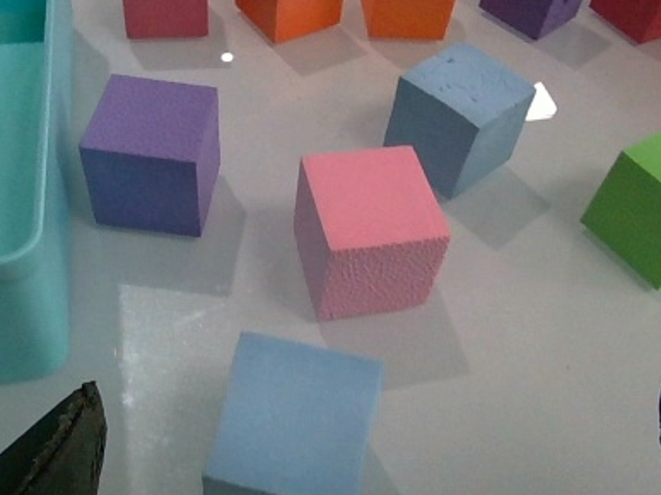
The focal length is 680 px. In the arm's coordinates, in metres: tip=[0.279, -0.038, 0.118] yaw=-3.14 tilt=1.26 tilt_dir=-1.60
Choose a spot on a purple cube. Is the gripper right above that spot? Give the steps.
Purple cube: pixel (149, 147)
Spot straight below the gripper: below the image
Gap right in the image ≈ -0.069 m
Gap up in the image ≈ 0.201 m
Image right, in the arm's axes = (cos(yaw), sin(yaw)) = (cos(-3.14), sin(-3.14)) = (-1.000, -0.002)
Image up, in the arm's axes = (-sin(yaw), cos(yaw)) = (0.002, -1.000)
Move = gap right × image right + gap up × image up = -0.069 × (-1.000, -0.002) + 0.201 × (0.002, -1.000) = (0.069, -0.201) m
Goal = tip + move = (0.279, -0.038) + (0.069, -0.201) = (0.348, -0.239) m
Length of the move = √(0.069² + (-0.201)²) = 0.213 m
Lined up (within 0.02 m)? 0.213 ≥ 0.02, so no
